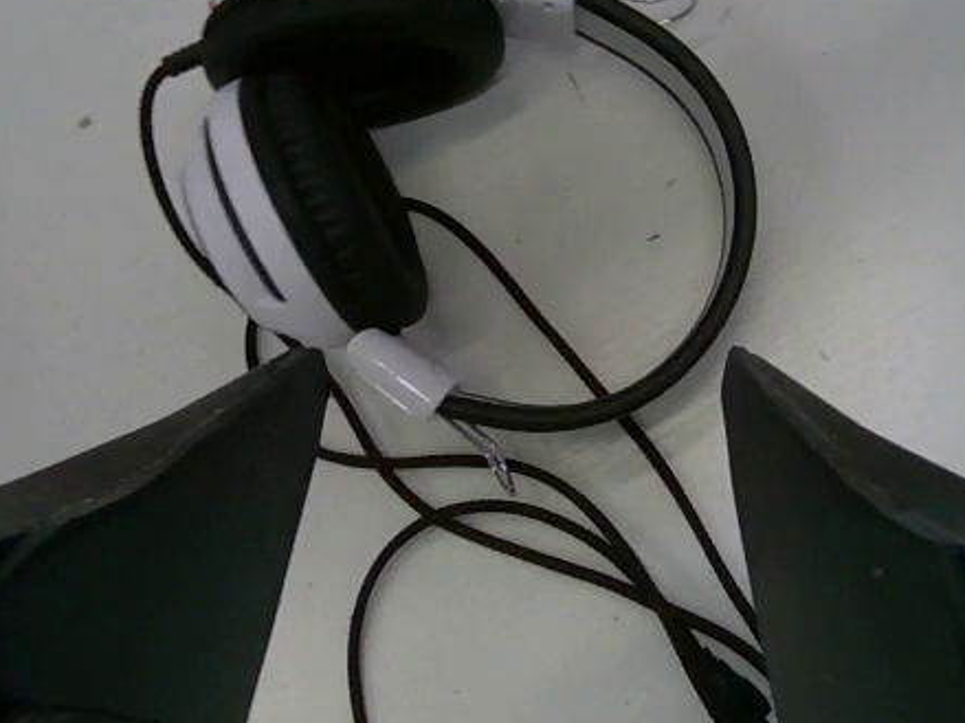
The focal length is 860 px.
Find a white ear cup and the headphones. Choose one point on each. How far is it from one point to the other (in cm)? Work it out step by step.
White ear cup: pixel (234, 220), depth ≈ 25.6 cm
Headphones: pixel (361, 23), depth ≈ 26.4 cm
Offset across the image ≈ 7.1 cm
Depth offset = 26.4 - 25.6 = 0.8 cm
Distance = √(offset across the image² + depth offset²) = √(7.1² + 0.8²) = 7.1 cm
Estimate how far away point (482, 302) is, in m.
0.33
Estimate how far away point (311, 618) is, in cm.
31.8
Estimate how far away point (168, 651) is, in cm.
9.1
